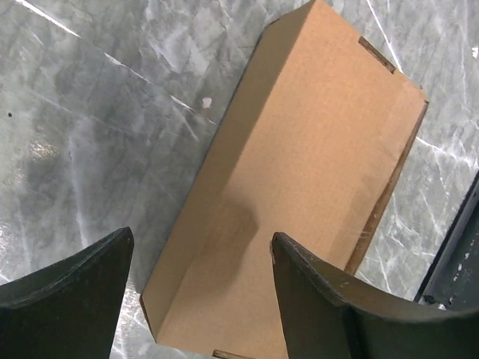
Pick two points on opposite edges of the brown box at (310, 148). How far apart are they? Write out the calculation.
Physical size: about 17.6 cm
Edges: (216, 354), (362, 37)
Size in pixels = sqrt((362 - 216)^2 + (354 - 37)^2) = 349 px
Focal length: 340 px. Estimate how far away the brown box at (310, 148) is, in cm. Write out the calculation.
Depth = focal length * physical size / size in pixels = 340 * 17.6 / 349 = 17.1 cm
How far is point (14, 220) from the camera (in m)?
0.172
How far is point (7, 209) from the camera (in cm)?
17.0
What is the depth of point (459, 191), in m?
0.300
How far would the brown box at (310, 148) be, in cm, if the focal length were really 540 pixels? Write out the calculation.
Depth = focal length * physical size / size in pixels = 540 * 17.6 / 349 = 27.2 cm
